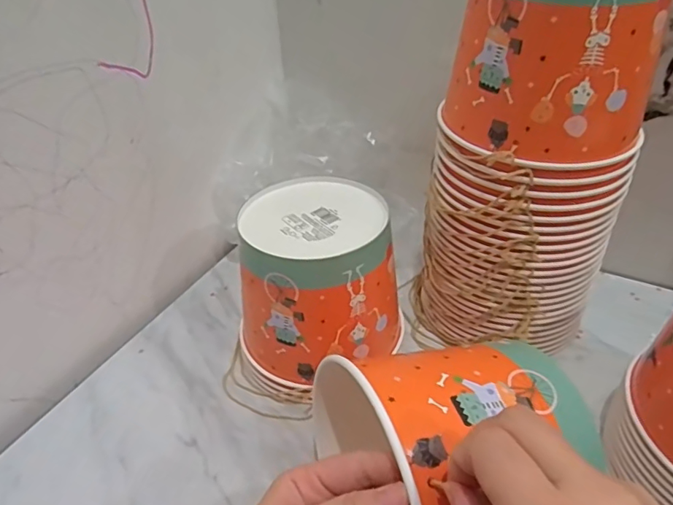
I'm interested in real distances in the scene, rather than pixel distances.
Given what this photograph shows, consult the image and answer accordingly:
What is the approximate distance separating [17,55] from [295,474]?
36.1cm

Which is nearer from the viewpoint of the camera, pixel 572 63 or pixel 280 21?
pixel 572 63

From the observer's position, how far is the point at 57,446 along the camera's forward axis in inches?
17.51

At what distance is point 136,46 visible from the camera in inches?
18.36

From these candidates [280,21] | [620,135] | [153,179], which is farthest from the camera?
[280,21]

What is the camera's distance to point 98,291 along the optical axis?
509mm

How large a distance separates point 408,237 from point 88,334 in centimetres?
36.3

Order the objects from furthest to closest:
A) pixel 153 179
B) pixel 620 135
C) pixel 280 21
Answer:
pixel 280 21 > pixel 153 179 > pixel 620 135

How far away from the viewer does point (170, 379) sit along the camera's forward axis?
500 mm

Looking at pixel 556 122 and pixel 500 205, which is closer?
pixel 556 122

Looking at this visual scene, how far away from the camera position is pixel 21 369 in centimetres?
45.8

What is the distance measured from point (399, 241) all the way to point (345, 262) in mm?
222

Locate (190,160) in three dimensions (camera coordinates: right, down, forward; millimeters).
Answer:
(-162, -102, 566)

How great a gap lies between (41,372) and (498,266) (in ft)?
1.399

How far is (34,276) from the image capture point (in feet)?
1.462

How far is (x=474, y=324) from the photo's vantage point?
482mm

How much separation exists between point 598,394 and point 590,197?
0.624 ft

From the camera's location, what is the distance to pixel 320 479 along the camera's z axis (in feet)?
0.914

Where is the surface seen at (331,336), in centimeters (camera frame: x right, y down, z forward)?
(-0.4, 7.0, 42.7)

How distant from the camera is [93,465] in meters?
0.430

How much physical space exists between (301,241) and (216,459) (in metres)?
0.198

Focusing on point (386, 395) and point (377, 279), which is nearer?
point (386, 395)

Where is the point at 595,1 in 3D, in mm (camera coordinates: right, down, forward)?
(160, -155, 315)
